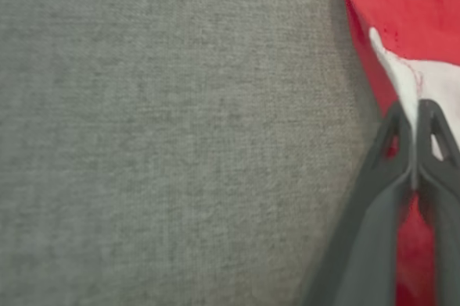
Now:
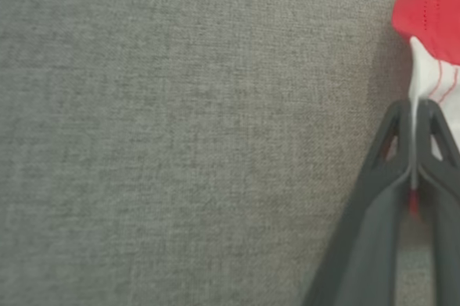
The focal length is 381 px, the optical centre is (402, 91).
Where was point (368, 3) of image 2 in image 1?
[271, 53]
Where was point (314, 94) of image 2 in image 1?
[160, 242]
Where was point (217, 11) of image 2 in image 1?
[1, 99]
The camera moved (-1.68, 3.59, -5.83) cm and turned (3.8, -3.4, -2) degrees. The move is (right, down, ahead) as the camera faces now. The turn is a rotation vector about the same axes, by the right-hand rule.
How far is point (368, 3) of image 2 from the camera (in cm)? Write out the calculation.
Match in image 1: (271, 53)
Lens distortion: small
Corrected for the turn = (271, 53) rotated by (-3.8, 3.4, 2) degrees = (297, 75)
Shift in y = 75 − 3 = 72 px
Pixels from centre = 75 − 91 = -16 px
Depth = (focal length × move down − pixels from centre × move ahead) ÷ shift = (381 × 3.59 − (-16) × (-5.83)) ÷ 72 = (1367.79 − 93.28) ÷ 72 = 1274.51 ÷ 72 = 17.7 cm
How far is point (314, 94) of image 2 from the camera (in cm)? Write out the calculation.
Match in image 1: (160, 242)
Lens distortion: too large to triangulate
Depth by eye ≈ 14.1 cm
